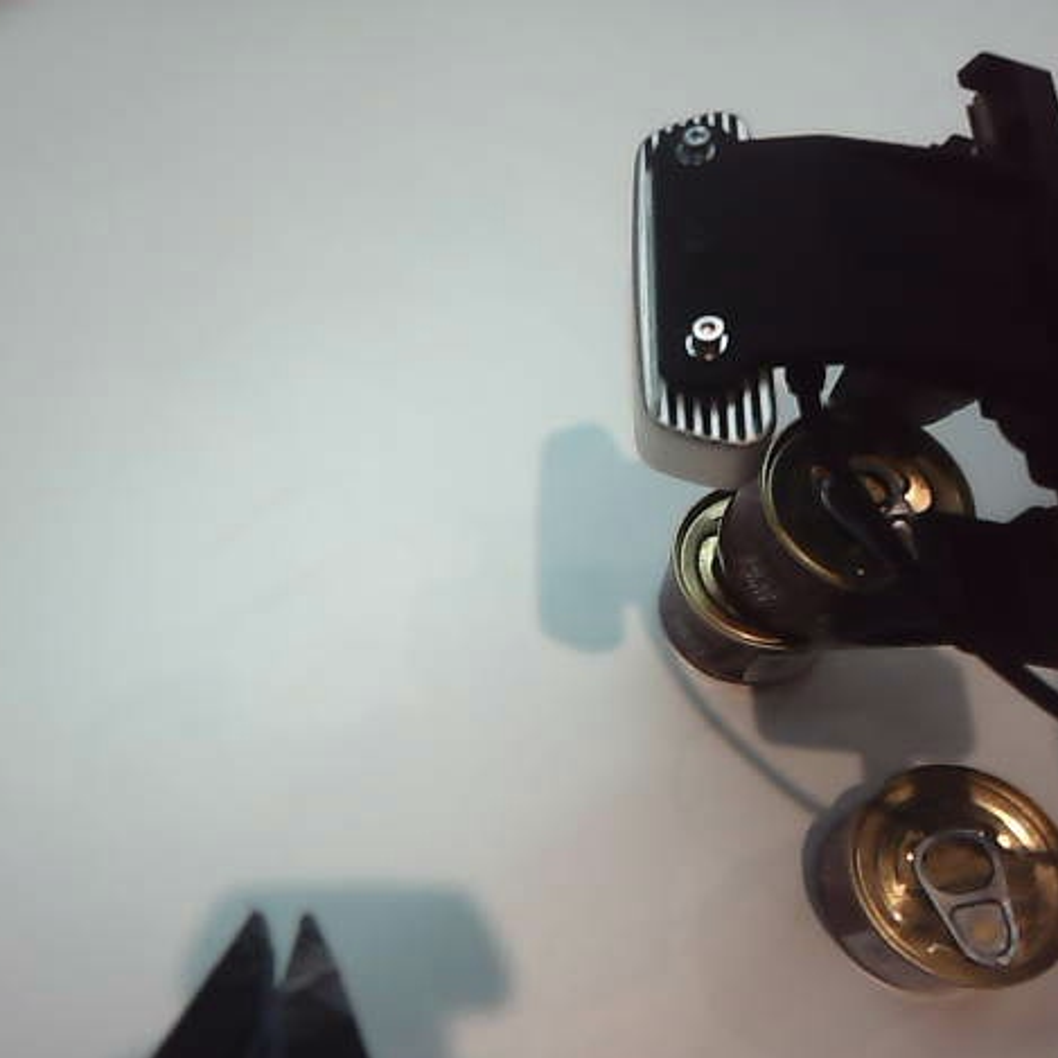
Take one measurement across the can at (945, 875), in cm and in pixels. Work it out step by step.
Real span: about 5.3 cm
Opposite edges: (941, 765), (949, 986)
Span in the image = sqrt((949 - 941)^2 + (986 - 765)^2) = 221 px
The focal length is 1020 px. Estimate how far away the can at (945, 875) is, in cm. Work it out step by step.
Distance from the camera = focal length * real span / span in the image = 1020 * 5.3 / 221 = 24.5 cm
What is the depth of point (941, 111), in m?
0.409
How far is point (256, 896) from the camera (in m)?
0.308
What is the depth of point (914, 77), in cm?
41.9
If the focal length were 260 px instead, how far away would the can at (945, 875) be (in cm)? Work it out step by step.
Distance from the camera = focal length * real span / span in the image = 260 * 5.3 / 221 = 6.2 cm
